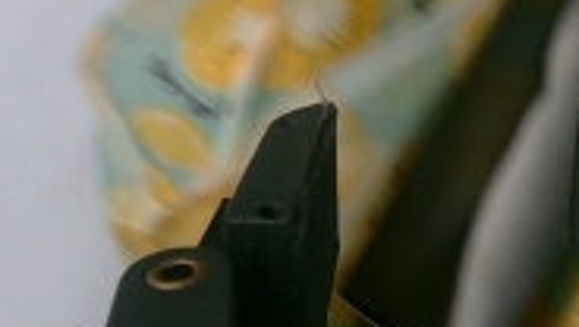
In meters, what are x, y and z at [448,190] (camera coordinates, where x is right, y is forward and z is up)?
(0.046, 0.193, -0.008)

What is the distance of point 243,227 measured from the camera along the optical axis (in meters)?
0.075

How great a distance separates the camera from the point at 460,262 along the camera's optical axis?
0.185 m

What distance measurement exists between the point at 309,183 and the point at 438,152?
12.2 centimetres

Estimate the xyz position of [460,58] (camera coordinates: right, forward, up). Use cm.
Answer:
(5.3, 20.6, 3.3)

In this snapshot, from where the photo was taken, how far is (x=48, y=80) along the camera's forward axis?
1.113 ft

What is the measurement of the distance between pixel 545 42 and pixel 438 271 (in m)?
0.078

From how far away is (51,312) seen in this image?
28.4cm

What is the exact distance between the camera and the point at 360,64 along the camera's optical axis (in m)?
0.208

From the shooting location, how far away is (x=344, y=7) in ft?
0.724

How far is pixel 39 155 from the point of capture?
0.321m

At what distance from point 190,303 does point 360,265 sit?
0.131 metres

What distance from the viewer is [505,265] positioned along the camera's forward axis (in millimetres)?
182

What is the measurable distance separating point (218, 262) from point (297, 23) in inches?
6.17

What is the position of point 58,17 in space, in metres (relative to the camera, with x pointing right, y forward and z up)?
(-0.114, 0.356, 0.074)

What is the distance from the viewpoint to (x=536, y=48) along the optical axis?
199 millimetres
